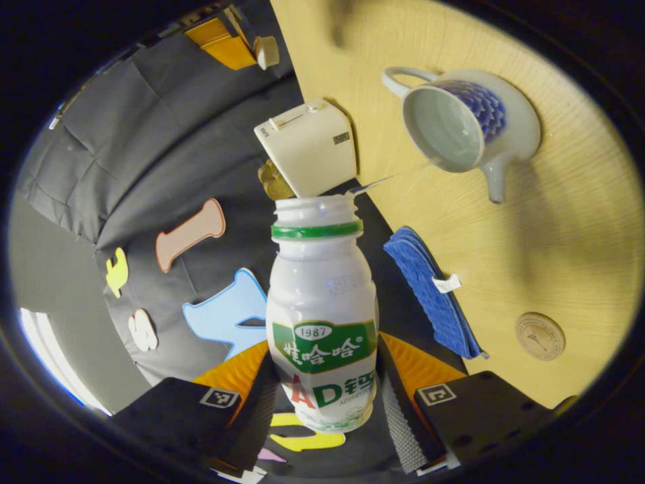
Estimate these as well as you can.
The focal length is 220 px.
the spot at (224, 197) range from camera = 57.5 centimetres
the spot at (431, 307) z distance from camera = 45.9 centimetres
straight-line distance the spot at (148, 284) to the spot at (431, 307) = 91.0 centimetres
